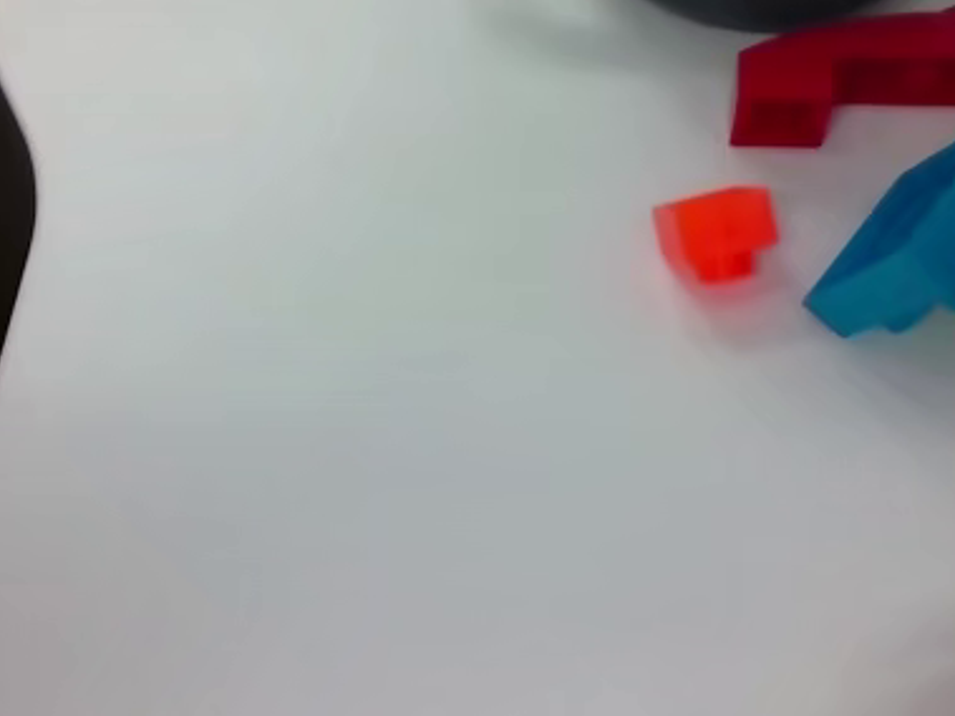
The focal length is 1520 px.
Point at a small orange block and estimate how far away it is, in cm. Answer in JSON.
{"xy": [709, 235], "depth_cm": 24.4}
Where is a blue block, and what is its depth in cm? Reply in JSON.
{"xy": [918, 255], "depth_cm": 22.4}
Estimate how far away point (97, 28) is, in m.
0.296
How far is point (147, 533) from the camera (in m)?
0.241
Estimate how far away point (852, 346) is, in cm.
24.7
